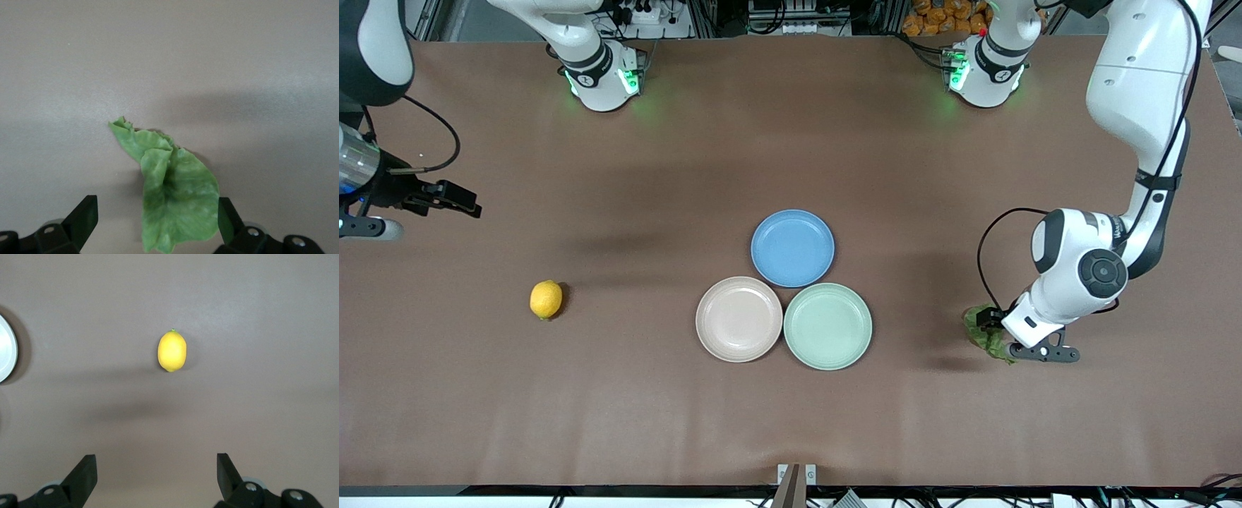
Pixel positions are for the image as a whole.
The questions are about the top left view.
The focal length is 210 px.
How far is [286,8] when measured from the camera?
20.0 cm

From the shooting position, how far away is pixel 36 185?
217 mm

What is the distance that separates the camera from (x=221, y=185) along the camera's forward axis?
21.5 centimetres

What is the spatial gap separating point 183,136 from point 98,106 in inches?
3.65

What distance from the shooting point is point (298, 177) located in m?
0.214

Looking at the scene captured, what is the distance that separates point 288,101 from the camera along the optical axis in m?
0.207

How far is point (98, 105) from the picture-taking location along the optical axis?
0.689 feet

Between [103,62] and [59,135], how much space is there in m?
0.089

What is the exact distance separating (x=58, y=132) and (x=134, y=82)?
0.095 meters

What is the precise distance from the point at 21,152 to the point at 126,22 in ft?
0.570

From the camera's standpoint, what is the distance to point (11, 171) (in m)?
0.216

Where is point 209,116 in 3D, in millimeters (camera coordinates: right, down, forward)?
(39, -13, 210)

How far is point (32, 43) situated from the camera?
206 mm

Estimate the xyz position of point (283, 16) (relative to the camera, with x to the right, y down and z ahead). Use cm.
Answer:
(11.1, -11.1, 20.1)

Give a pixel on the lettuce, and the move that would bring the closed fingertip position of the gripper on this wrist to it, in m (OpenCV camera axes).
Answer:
(177, 201), offset (0.016, 0.009, 0.039)
